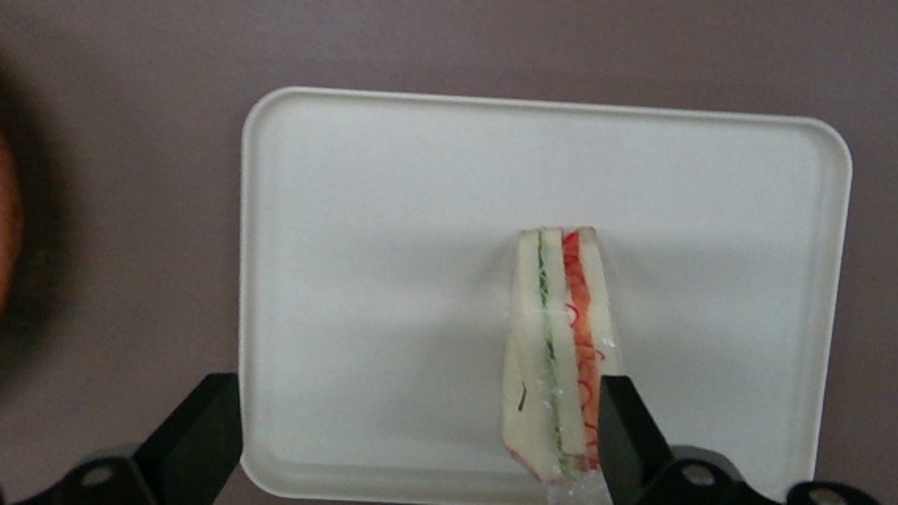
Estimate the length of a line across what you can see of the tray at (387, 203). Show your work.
Actual size: about 38.3 cm
Opposite edges: (242, 289), (832, 320)
Size in pixels = sqrt((832 - 242)^2 + (320 - 289)^2) = 591 px
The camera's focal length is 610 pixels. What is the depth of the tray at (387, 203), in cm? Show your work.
Distance = focal length * actual size / size in pixels = 610 * 38.3 / 591 = 39.5 cm
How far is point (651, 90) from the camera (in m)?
0.380
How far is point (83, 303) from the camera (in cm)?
38.9
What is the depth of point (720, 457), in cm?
40.2
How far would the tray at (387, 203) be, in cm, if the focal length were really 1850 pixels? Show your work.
Distance = focal length * actual size / size in pixels = 1850 * 38.3 / 591 = 119.9 cm
